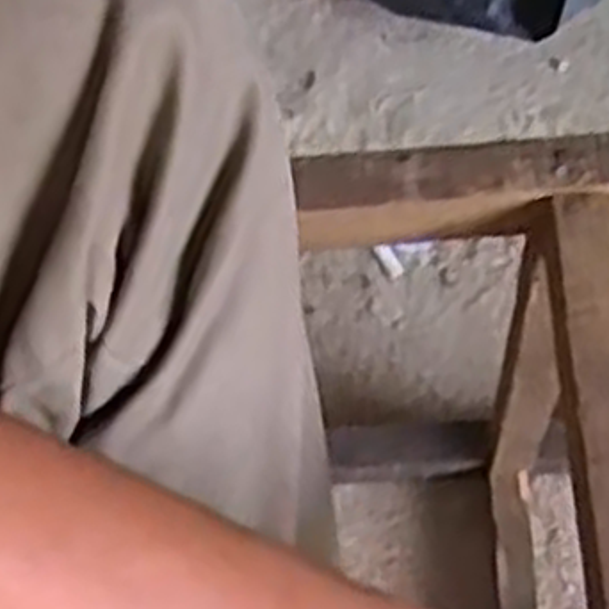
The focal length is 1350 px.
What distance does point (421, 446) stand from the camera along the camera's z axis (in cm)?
74.8

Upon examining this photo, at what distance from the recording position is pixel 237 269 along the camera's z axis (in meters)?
0.361

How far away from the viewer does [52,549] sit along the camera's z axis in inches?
10.86

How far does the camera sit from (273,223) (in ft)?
1.232

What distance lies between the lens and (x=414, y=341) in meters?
0.811

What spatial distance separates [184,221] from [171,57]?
47 millimetres

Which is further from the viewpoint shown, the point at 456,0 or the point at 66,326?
the point at 456,0

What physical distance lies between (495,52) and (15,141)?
0.581m

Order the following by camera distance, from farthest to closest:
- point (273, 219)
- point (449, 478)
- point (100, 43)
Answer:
point (449, 478)
point (273, 219)
point (100, 43)

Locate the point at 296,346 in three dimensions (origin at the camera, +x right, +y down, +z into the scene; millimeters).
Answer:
(-2, 13, 412)

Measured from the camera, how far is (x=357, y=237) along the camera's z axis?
0.465 metres

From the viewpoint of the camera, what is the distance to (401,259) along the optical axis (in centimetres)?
82.0

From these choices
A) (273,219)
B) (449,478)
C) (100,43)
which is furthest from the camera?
(449,478)

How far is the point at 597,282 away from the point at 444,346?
372mm

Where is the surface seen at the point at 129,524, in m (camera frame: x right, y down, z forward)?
(-0.037, 0.047, 0.291)

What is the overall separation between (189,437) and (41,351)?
62 mm

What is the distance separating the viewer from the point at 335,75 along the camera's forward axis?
84.9 cm

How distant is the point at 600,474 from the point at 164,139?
0.176 metres

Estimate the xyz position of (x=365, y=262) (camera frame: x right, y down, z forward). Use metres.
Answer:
(0.037, -0.025, 0.816)

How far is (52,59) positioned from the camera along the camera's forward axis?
0.991ft

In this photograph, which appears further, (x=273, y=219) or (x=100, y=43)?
(x=273, y=219)
